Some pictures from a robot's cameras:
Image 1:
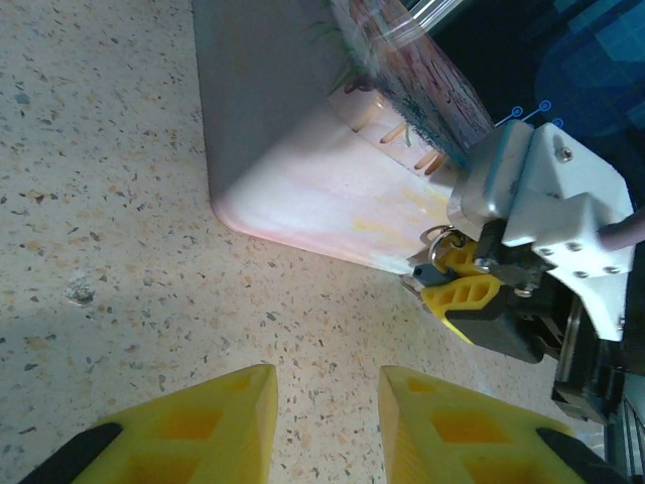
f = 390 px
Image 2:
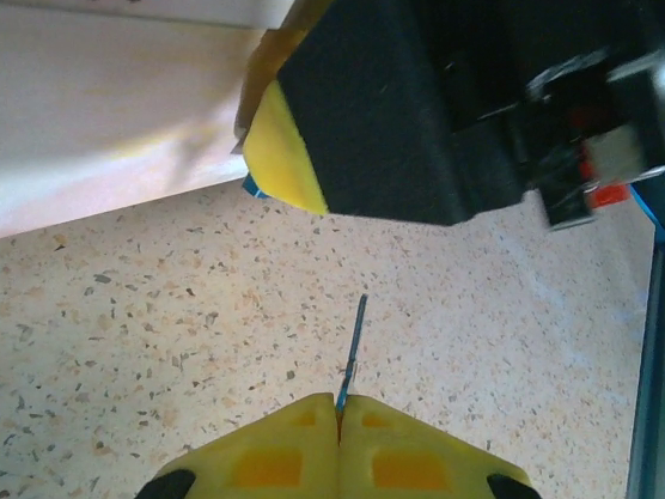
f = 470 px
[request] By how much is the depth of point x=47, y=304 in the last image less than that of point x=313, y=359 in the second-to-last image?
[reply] 0.034 meters
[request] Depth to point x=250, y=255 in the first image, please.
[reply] 0.174 meters
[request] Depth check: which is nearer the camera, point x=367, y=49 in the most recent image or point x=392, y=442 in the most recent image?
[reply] point x=392, y=442 in the most recent image
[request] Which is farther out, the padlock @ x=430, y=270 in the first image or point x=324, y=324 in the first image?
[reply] the padlock @ x=430, y=270 in the first image
